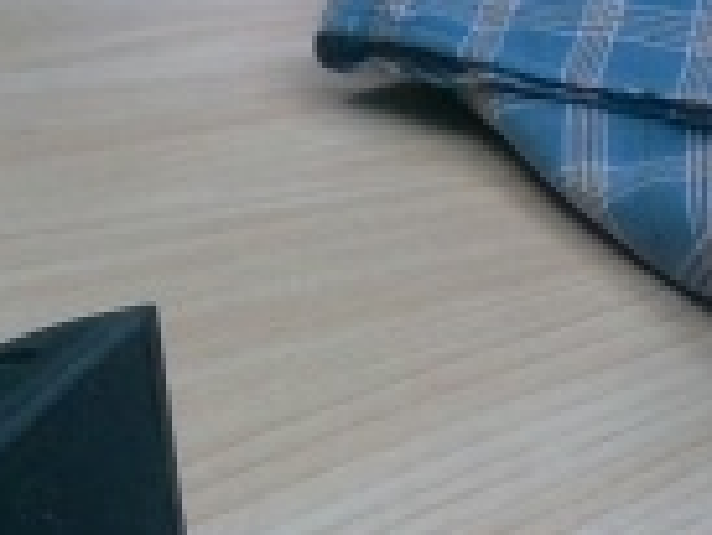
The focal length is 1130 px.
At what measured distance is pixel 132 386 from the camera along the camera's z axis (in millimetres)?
88

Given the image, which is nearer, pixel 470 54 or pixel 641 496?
pixel 641 496

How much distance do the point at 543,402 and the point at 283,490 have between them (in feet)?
0.18

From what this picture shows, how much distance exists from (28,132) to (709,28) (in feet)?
0.64

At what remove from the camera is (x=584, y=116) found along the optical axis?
0.993 ft

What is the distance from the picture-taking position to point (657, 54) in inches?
12.42

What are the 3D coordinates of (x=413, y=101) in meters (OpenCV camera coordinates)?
(0.020, -0.054, 0.374)

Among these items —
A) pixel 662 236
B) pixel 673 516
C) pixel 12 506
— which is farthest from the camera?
pixel 662 236

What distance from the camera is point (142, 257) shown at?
11.00 inches

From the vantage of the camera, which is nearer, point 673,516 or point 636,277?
point 673,516

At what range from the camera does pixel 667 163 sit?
0.921 feet

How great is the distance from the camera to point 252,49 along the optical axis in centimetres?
41.5

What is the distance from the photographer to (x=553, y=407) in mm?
225

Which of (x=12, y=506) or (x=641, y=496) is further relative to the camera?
(x=641, y=496)

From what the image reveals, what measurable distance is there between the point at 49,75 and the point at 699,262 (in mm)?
220

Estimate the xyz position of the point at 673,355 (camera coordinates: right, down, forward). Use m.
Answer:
(0.070, 0.019, 0.241)

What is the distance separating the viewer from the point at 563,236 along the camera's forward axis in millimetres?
291

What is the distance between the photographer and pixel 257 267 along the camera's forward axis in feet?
0.90

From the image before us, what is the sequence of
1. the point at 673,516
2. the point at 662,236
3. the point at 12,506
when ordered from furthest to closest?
1. the point at 662,236
2. the point at 673,516
3. the point at 12,506

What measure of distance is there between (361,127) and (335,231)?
7.0cm

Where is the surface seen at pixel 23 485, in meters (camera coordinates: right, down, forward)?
(-0.020, 0.014, 0.075)

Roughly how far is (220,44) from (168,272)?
165 millimetres

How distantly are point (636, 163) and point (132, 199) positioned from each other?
0.13m
